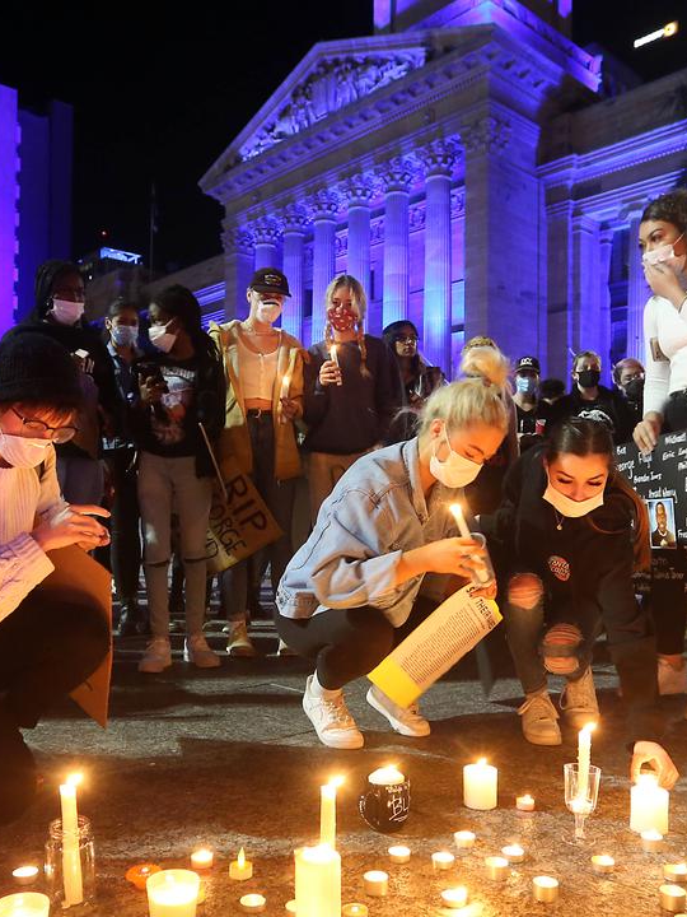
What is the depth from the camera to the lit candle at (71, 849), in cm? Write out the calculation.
Edges: (69, 775), (73, 906)
True size across the line of sight: about 29.7 cm
Apparent size = sqrt((73 - 69)^2 + (906 - 775)^2) = 131 px
Focal length: about 850 px
Distance = focal length * true size / apparent size = 850 * 29.7 / 131 = 192.7 cm
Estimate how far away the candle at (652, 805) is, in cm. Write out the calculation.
Edges: (649, 774), (649, 833)
True size across the line of sight: about 16.2 cm
Apparent size = 833 - 774 = 59 px
Distance = focal length * true size / apparent size = 850 * 16.2 / 59 = 233.4 cm
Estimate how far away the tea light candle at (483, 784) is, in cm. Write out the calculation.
Edges: (480, 757), (480, 811)
True size across the line of sight: about 16.3 cm
Apparent size = 811 - 757 = 54 px
Distance = focal length * true size / apparent size = 850 * 16.3 / 54 = 256.6 cm
